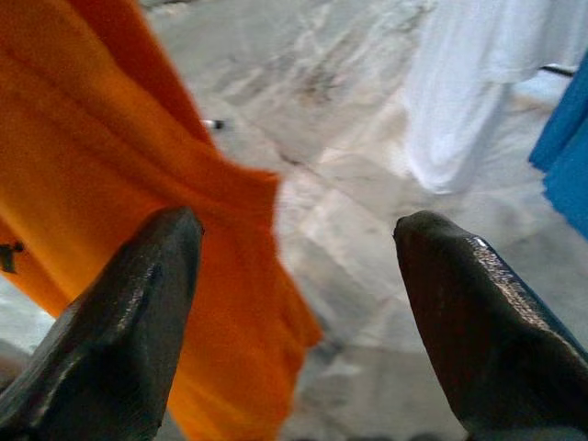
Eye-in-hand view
What distance is there between pixel (382, 312) and pixel (166, 253) in cm?
71.1
please estimate depth for pixel (344, 94)
In cm, please.
111.6
So is pixel (166, 253) further from the camera than 3 centimeters, would you say? (Y/N)
Y
Distance of pixel (158, 180) from the lens in cm?
10.8
